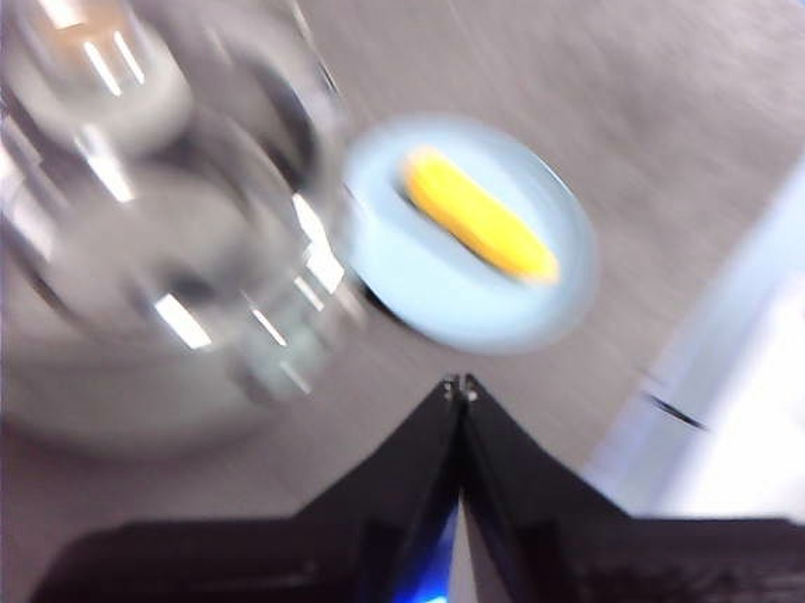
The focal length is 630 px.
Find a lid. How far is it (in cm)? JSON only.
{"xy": [154, 197], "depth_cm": 43.9}
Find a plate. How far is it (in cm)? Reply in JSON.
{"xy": [407, 281], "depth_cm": 47.8}
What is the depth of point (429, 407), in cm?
11.3
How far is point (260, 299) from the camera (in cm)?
31.2
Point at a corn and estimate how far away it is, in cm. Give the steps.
Location: (477, 218)
Edge pixels: (406, 162), (553, 281)
Span in the image = sqrt((553 - 406)^2 + (281 - 162)^2) = 189 px
Physical span ≈ 15.1 cm
Depth = focal length * physical span / span in the image = 630 * 15.1 / 189 = 50.3 cm
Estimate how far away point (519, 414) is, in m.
0.448
